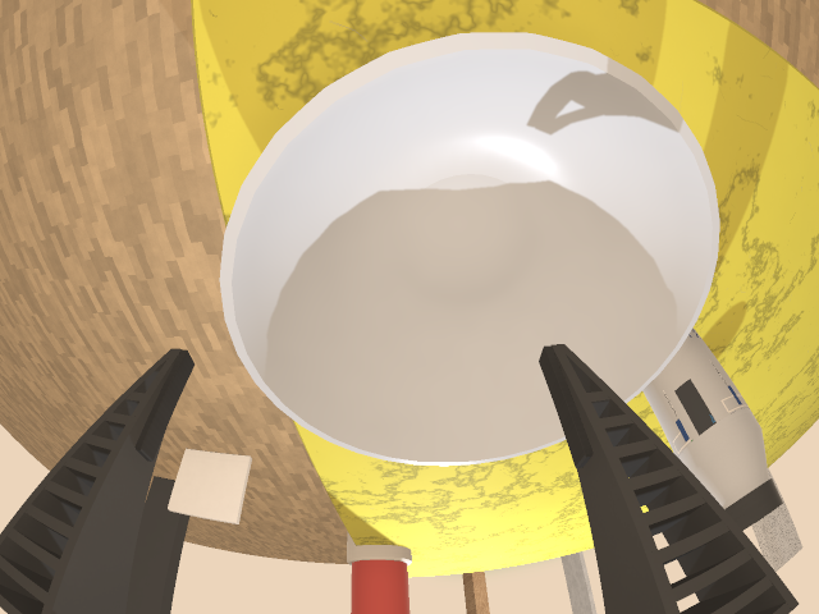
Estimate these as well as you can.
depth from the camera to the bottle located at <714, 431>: 102 millimetres
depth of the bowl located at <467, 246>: 125 millimetres
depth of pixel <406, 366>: 142 millimetres
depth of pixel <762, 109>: 85 millimetres
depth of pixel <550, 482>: 281 millimetres
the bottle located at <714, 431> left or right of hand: right
